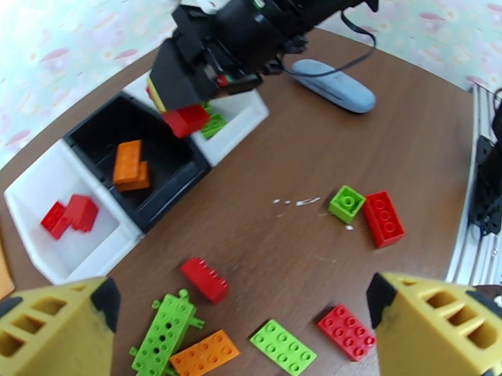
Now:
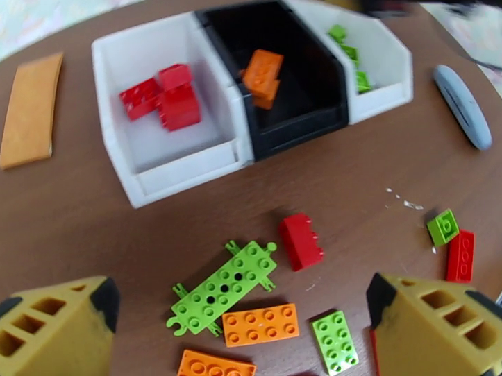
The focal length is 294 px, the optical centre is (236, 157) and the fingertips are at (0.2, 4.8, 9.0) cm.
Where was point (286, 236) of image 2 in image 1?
[191, 280]
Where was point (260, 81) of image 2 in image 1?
[129, 169]
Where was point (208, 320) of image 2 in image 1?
[161, 366]
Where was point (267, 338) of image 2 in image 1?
[212, 365]
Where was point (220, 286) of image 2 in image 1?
[158, 337]
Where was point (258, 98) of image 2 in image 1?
[132, 183]
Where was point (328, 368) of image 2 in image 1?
[287, 370]
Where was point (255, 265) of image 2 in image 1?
[176, 311]
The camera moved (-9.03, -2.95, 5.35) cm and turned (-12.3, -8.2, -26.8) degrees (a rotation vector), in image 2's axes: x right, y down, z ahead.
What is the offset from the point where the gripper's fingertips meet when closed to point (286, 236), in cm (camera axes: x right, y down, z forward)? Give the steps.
Same point in image 1: (191, 280)
Lens distortion: too large to triangulate
Depth by eye ≈ 25.5 cm
Right of the camera ≈ 4.5 cm
Down from the camera ≈ 7.1 cm
Offset = (right, down, depth) - fingertips = (4.5, 7.1, 25.5) - (0.2, 4.8, 9.0) = (4.3, 2.3, 16.5) cm
Would the fingertips close on that exact spot? no
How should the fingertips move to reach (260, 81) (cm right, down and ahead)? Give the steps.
Same point in image 1: (129, 169)
Lens distortion: too large to triangulate
Depth by eye ≈ 31.5 cm
Right of the camera ≈ 2.6 cm
Down from the camera ≈ -8.3 cm
Offset = (right, down, depth) - fingertips = (2.6, -8.3, 31.5) - (0.2, 4.8, 9.0) = (2.4, -13.1, 22.5) cm
Would the fingertips close on that exact spot? no
